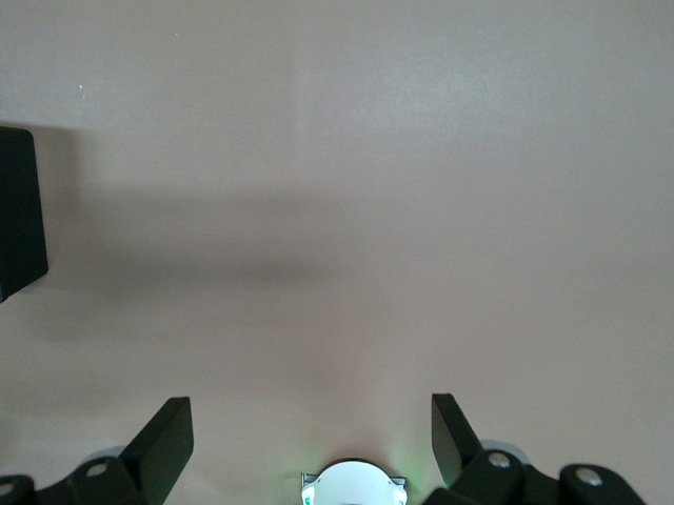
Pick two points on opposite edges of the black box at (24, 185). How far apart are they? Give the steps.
True size ≈ 22.0 cm
Edges: (24, 129), (24, 286)
Size in pixels = 286 - 129 = 157 px
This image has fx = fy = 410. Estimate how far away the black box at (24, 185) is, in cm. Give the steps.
Depth = focal length * true size / size in pixels = 410 * 22.0 / 157 = 57.5 cm
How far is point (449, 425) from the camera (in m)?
0.127
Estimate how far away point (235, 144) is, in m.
0.577
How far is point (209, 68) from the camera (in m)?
0.550
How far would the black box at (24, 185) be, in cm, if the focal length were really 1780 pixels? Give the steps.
Depth = focal length * true size / size in pixels = 1780 * 22.0 / 157 = 249.4 cm
